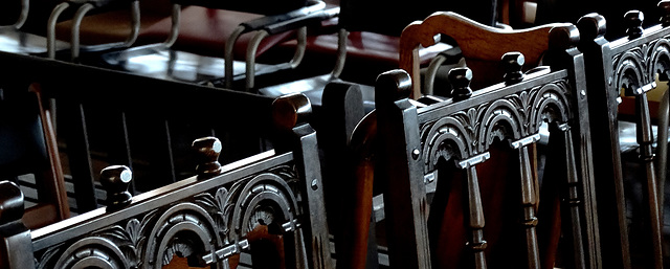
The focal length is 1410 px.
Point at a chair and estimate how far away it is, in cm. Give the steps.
Position in the image: (472, 46)
Opposite edges: (401, 46), (548, 46)
Span in pixels = 548 - 401 = 147 px
Real span ≈ 40.0 cm
Distance = focal length × real span / span in pixels = 1410 × 40.0 / 147 = 383.7 cm
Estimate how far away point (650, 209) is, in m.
3.721
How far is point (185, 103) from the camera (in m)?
3.857
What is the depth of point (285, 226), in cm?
293.2
